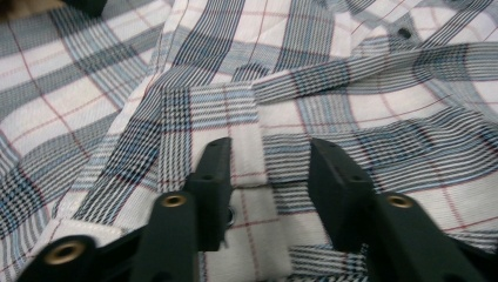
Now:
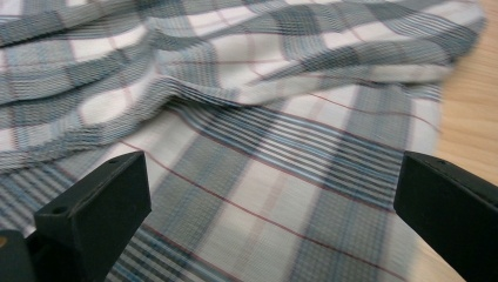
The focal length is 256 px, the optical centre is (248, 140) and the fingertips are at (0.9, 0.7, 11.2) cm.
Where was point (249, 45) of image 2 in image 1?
out of view
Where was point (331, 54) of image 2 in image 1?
out of view
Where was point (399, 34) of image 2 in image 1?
out of view
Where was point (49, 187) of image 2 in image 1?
out of view
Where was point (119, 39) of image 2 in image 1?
[393, 99]
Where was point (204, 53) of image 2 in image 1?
out of view
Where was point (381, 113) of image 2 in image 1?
out of view
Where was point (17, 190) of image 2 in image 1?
out of view
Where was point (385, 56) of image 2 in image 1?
out of view
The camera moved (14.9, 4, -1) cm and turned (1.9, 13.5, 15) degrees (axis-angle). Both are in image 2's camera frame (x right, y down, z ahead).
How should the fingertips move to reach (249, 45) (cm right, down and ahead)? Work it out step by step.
Match in image 1: out of view, so can't triangulate
Depth: about 18.0 cm
Right of the camera = (x - centre x) * depth / focal length = (249 - 248) * 18.0 / 256 = 0.1 cm
Down from the camera = (y - centre y) * depth / focal length = (45 - 140) * 18.0 / 256 = -6.7 cm
From the fingertips = (right, down, depth) - fingertips = (0.1, -6.7, 18.0) - (0.9, 0.7, 11.2) = (-0.8, -7.4, 6.8) cm
Between the fingers? no
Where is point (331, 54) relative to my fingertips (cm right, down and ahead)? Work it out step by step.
Match in image 1: out of view, so can't triangulate
Depth: about 17.2 cm
Right of the camera = (x - centre x) * depth / focal length = (331 - 248) * 17.2 / 256 = 5.6 cm
Down from the camera = (y - centre y) * depth / focal length = (54 - 140) * 17.2 / 256 = -5.8 cm
From the fingertips = (right, down, depth) - fingertips = (5.6, -5.8, 17.2) - (0.9, 0.7, 11.2) = (4.7, -6.5, 6.0) cm
Between the fingers? no
